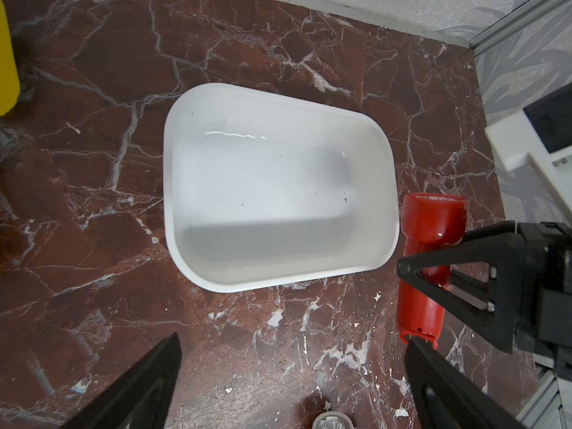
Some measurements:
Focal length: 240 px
What is the distance between the camera and point (x=115, y=317)?
Options: 21.4 centimeters | 15.0 centimeters
Answer:
21.4 centimeters
I need to know if point (x=299, y=105) is closer than 20 centimeters to the camera.
Options: Yes | No
Answer:
No
What's the camera's distance to point (x=381, y=276)?
Options: 34.8 centimeters | 63.3 centimeters
Answer:
34.8 centimeters
Point (x=422, y=288) vs point (x=131, y=403): is the first one nearer the camera?
Options: No | Yes
Answer:
No
Length of the straight line joining point (x=264, y=116) and point (x=422, y=288)?
Options: 20.7 centimeters | 62.2 centimeters | 35.9 centimeters | 11.9 centimeters
Answer:
20.7 centimeters
Estimate, in the real 3D scene, the distance from point (x=299, y=105) to point (x=381, y=276).
Options: 35.5 centimeters | 25.0 centimeters | 12.3 centimeters | 17.5 centimeters
Answer:
25.0 centimeters
Say the depth of point (x=264, y=116).
Options: 25.1 centimeters | 13.7 centimeters
Answer:
25.1 centimeters
Find the distance between point (x=161, y=171) and the camera.
Options: 44.0 centimeters | 24.0 centimeters
Answer:
24.0 centimeters
